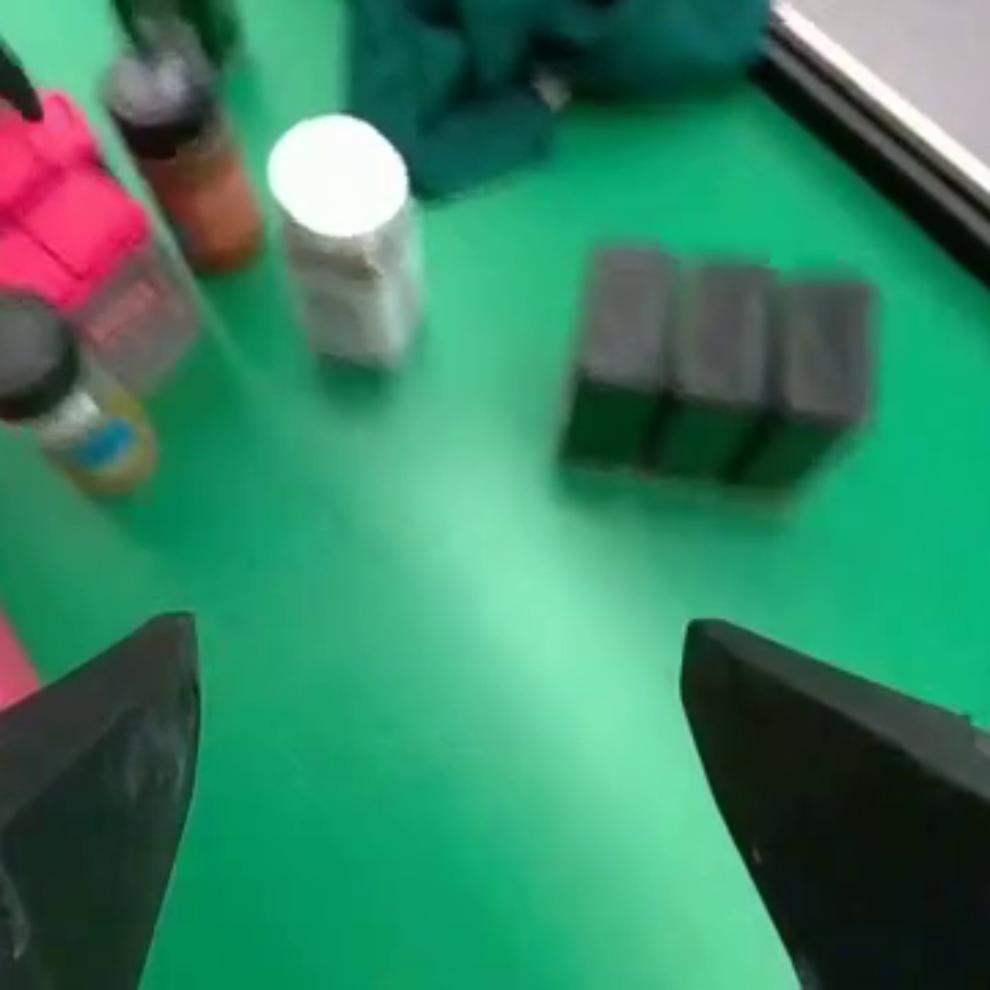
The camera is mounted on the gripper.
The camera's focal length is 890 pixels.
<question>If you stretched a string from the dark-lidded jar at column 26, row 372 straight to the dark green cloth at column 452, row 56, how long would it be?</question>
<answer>around 259 millimetres</answer>
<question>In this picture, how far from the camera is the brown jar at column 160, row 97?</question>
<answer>around 340 millimetres</answer>
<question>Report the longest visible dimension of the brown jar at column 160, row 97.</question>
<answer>around 106 millimetres</answer>
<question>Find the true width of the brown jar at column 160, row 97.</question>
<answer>around 40 millimetres</answer>
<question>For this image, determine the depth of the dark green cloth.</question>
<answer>around 424 millimetres</answer>
